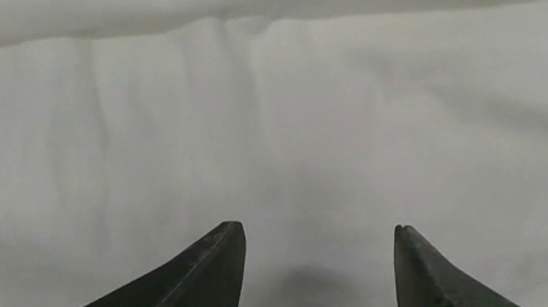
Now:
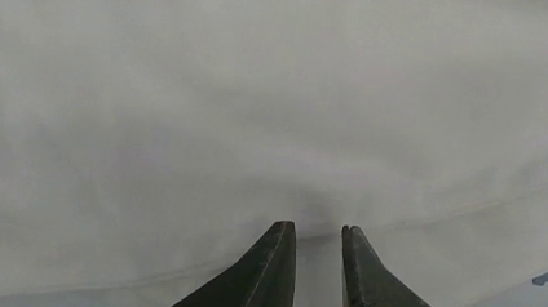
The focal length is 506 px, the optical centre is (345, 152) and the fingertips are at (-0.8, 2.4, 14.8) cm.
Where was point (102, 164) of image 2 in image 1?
[175, 242]
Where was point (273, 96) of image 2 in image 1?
[313, 194]
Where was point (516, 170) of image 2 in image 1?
[519, 261]
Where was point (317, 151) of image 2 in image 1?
[346, 240]
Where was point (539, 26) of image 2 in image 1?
[531, 145]
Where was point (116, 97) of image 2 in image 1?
[192, 190]
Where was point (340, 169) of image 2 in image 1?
[364, 255]
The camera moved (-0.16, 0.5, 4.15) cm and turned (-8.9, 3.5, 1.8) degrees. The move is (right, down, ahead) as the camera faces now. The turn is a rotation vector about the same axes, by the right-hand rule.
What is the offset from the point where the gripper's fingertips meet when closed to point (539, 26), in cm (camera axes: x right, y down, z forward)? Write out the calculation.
Same point in image 1: (531, 145)
Lens distortion: small
Corrected for the turn = (531, 145) rotated by (8.9, -3.5, -1.8) degrees = (498, 61)
Shift in x = 498 - 539 = -41 px
Pixels from centre = 498 - 345 = 153 px
Depth = (focal length * move right - pixels from centre * move ahead) / shift = (506 * (-0.16) - 153 * 4.15) / (-41) = (-80.96 - 634.95) / (-41) = -715.91 / (-41) = 17.5 cm
Right of the camera = (x - centre x) * depth / focal length = (539 - 345) * 17.5 / 506 = 6.7 cm
Down from the camera = (y - centre y) * depth / focal length = (26 - 152) * 17.5 / 506 = -4.4 cm
Offset = (right, down, depth) - fingertips = (6.7, -4.4, 17.5) - (-0.8, 2.4, 14.8) = (7.5, -6.8, 2.7) cm
Between the fingers? no
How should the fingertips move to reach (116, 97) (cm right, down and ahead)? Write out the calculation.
Same point in image 1: (192, 190)
Lens distortion: small
Corrected for the turn = (192, 190) rotated by (8.9, -3.5, -1.8) degrees = (158, 117)
Shift in x = 158 - 116 = 42 px
Pixels from centre = 158 - 345 = -187 px
Depth = (focal length * move right - pixels from centre * move ahead) / shift = (506 * (-0.16) - (-187) * 4.15) / 42 = (-80.96 - (-776.05)) / 42 = 695.09 / 42 = 16.5 cm
Right of the camera = (x - centre x) * depth / focal length = (116 - 345) * 16.5 / 506 = -7.5 cm
Down from the camera = (y - centre y) * depth / focal length = (97 - 152) * 16.5 / 506 = -1.8 cm
Offset = (right, down, depth) - fingertips = (-7.5, -1.8, 16.5) - (-0.8, 2.4, 14.8) = (-6.7, -4.2, 1.7) cm
Between the fingers? no
